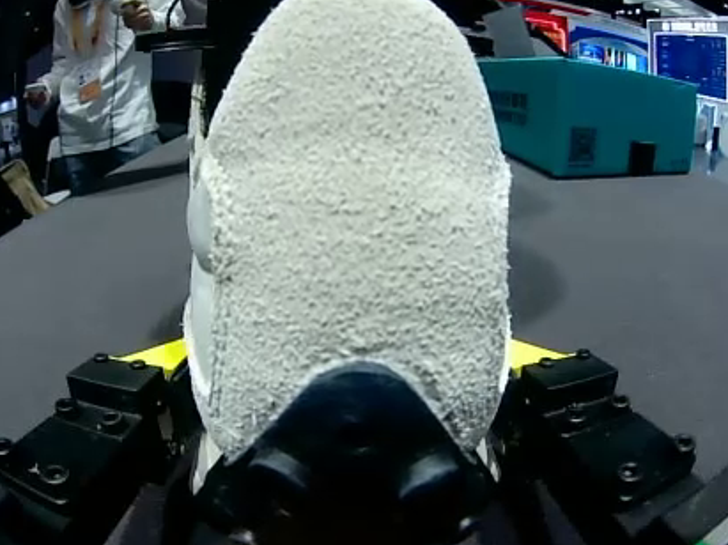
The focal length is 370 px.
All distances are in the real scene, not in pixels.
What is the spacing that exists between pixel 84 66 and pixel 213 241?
134.2 centimetres

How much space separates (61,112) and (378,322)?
1356 mm

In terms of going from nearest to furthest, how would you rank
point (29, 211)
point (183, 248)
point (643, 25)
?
point (183, 248) → point (29, 211) → point (643, 25)

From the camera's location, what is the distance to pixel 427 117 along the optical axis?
6.0cm

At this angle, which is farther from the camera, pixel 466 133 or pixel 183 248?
pixel 183 248

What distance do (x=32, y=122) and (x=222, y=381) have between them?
3355 millimetres

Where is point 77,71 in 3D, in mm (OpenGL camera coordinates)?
(-949, 613, -832)

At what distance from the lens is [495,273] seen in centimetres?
6.5

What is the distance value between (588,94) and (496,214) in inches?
16.01

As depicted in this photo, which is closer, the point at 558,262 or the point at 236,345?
the point at 236,345

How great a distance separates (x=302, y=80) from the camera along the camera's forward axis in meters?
0.057

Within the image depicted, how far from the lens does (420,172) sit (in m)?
0.061

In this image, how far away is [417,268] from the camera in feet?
0.202

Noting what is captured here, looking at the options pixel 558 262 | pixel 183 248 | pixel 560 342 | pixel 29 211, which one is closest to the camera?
pixel 560 342

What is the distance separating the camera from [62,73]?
819 millimetres

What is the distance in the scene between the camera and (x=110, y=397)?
65mm

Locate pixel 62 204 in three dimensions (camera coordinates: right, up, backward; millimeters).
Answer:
(-370, 66, -349)

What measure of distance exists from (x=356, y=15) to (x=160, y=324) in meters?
0.175

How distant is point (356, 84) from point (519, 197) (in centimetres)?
32.3

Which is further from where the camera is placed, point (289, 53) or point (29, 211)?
point (29, 211)

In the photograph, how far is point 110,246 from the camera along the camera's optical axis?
25.2 centimetres

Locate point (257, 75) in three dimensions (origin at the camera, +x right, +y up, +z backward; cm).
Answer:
(-1.9, 3.4, -5.8)

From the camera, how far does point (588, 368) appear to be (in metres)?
0.077
